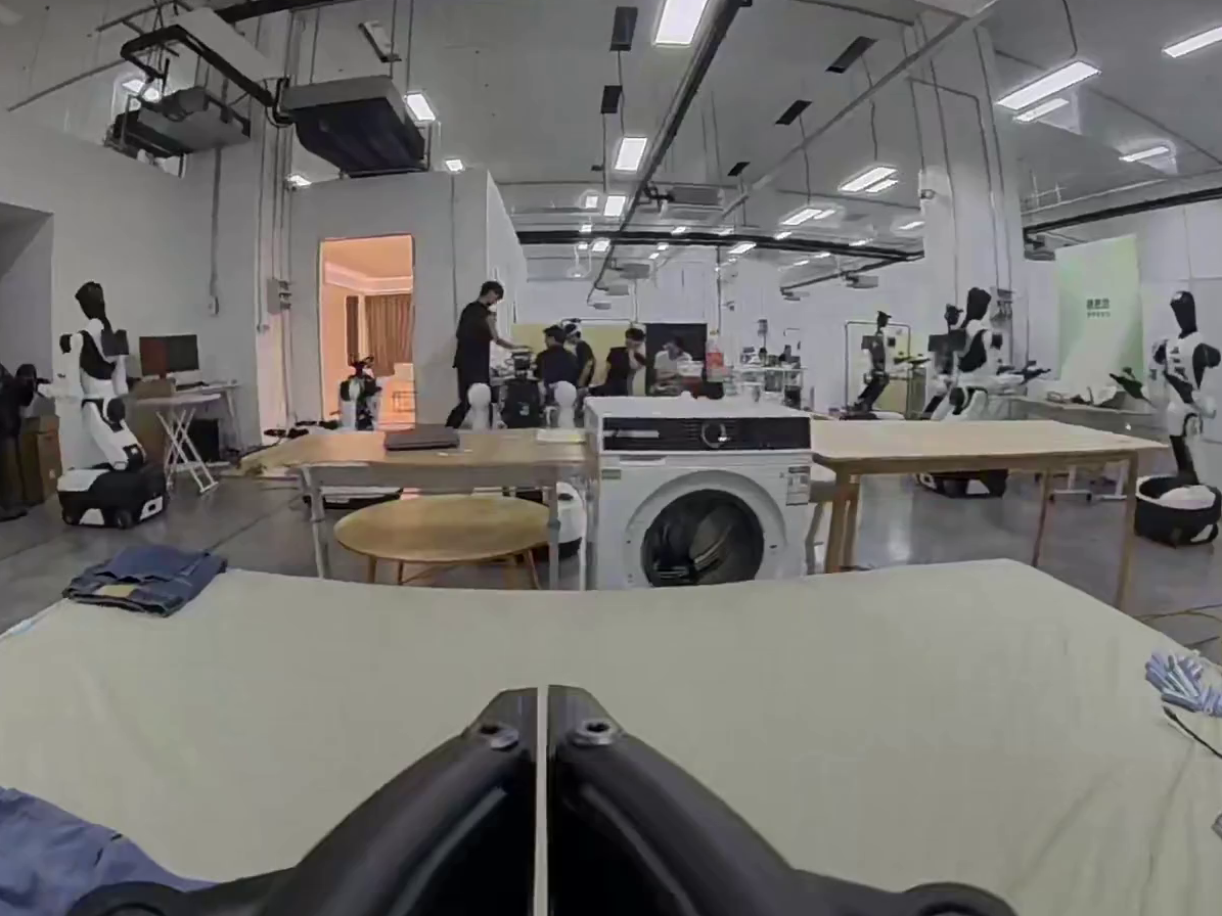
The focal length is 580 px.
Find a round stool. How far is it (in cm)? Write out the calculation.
Pixel: (431, 535)
Edges: (334, 538), (546, 540)
Span in the image = sqrt((546 - 334)**2 + (540 - 538)**2) = 212 px
Actual span ~ 67.7 cm
Distance = focal length * actual span / span in the image = 580 * 67.7 / 212 = 185.2 cm
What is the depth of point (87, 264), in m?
3.929
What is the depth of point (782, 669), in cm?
72.4
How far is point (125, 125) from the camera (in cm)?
418.2
